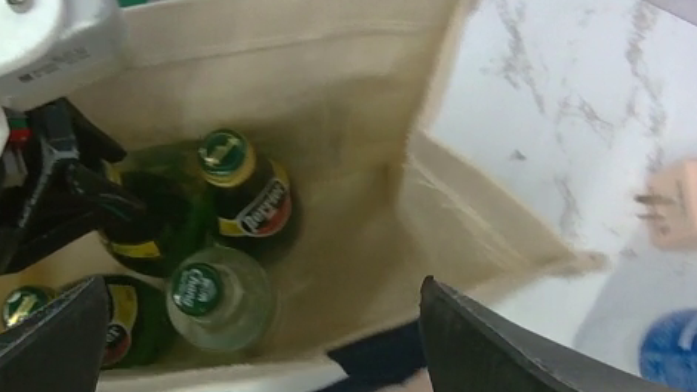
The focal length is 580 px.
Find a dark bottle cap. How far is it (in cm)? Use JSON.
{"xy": [194, 283], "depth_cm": 29.3}
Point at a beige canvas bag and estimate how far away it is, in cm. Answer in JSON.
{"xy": [329, 68], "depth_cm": 26.5}
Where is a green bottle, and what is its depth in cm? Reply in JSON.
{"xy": [142, 333], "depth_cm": 36.3}
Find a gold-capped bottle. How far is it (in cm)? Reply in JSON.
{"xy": [250, 187], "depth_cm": 31.9}
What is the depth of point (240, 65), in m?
0.259
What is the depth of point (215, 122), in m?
0.291
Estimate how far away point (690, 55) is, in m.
0.468
